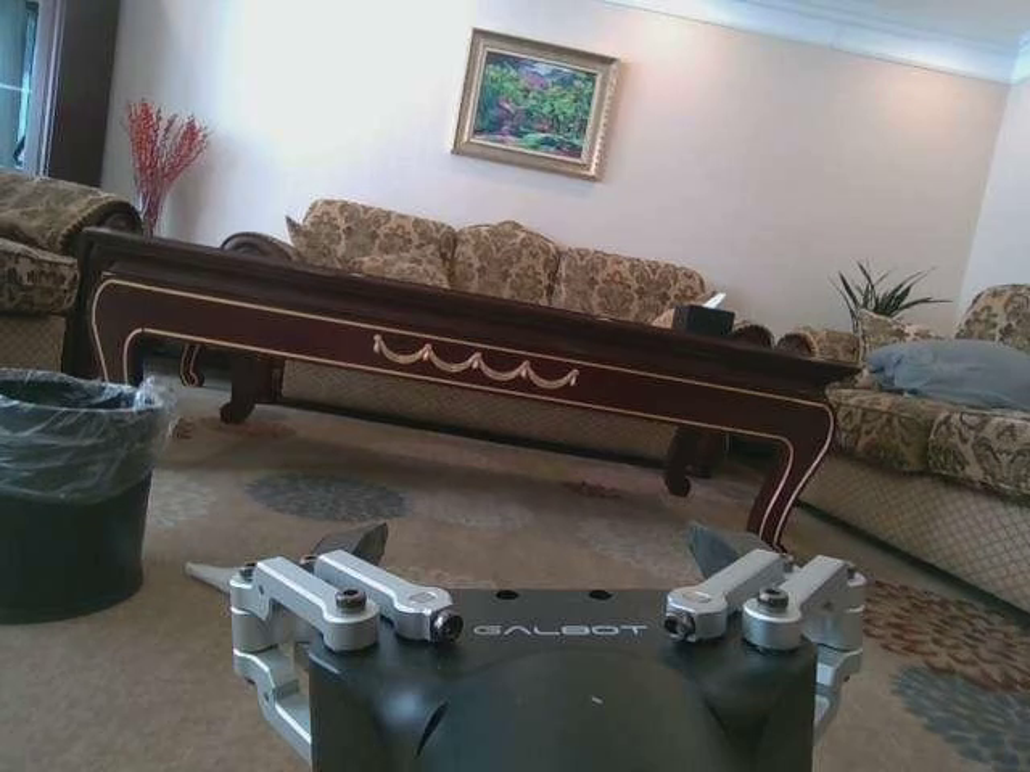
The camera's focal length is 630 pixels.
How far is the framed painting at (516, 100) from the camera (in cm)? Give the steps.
Actual size ≈ 76.9 cm
Edges: (465, 90), (607, 118)
Size in the image = sqrt((607 - 465)^2 + (118 - 90)^2) = 145 px
Distance = focal length * actual size / size in the image = 630 * 76.9 / 145 = 334.1 cm
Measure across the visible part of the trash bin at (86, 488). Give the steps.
Actual size ≈ 32.2 cm
Edges: (86, 381), (86, 611)
Size in the image = 611 - 381 = 230 px
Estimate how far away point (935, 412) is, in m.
1.64
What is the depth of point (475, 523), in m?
1.44
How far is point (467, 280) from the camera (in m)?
3.09
